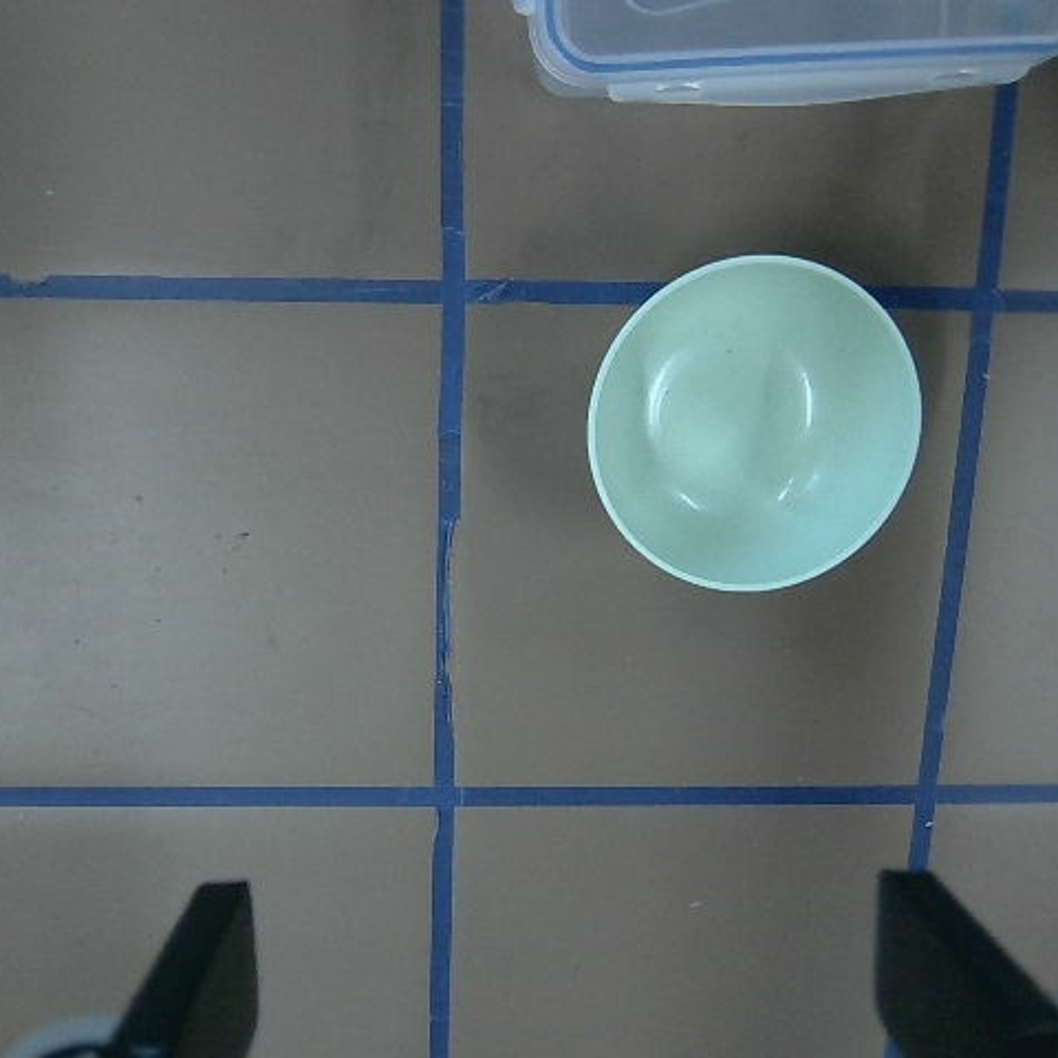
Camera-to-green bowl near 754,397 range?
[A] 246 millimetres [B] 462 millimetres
B
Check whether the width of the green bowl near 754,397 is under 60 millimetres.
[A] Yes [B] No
B
